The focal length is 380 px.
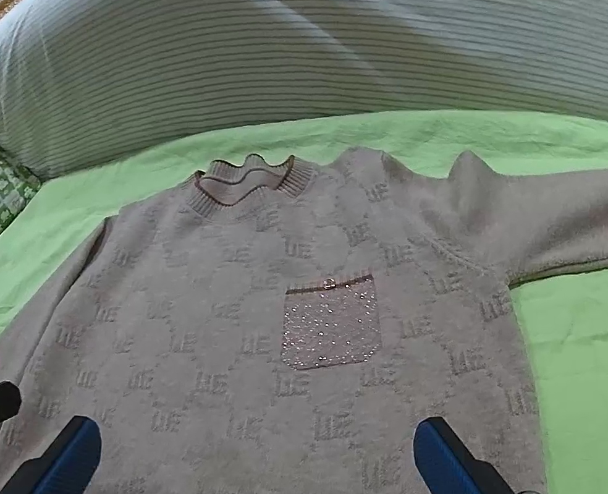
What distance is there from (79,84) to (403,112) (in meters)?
0.46

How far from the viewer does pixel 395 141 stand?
1.372 feet

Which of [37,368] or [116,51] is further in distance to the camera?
[116,51]

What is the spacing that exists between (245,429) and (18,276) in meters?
0.44

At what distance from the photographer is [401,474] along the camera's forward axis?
0.18 meters

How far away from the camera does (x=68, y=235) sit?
0.46 meters

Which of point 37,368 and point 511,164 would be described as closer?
point 37,368

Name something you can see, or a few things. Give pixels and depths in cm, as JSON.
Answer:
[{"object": "big striped pillow", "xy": [353, 26], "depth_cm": 38.9}, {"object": "sweater", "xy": [261, 397], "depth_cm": 24.0}]

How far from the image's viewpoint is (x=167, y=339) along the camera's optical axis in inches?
11.45

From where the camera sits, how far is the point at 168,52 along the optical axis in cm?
43.1

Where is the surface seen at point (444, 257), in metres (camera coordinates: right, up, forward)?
(0.113, -0.005, 0.292)

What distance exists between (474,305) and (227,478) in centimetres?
20.5

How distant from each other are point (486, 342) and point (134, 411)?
0.835 ft

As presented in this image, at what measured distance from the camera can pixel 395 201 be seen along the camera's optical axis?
0.35 meters

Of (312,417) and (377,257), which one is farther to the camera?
(377,257)

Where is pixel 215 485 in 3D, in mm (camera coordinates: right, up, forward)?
(-51, -141, 190)

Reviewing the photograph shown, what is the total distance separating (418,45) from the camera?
1.269ft

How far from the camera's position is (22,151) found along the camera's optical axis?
0.56m
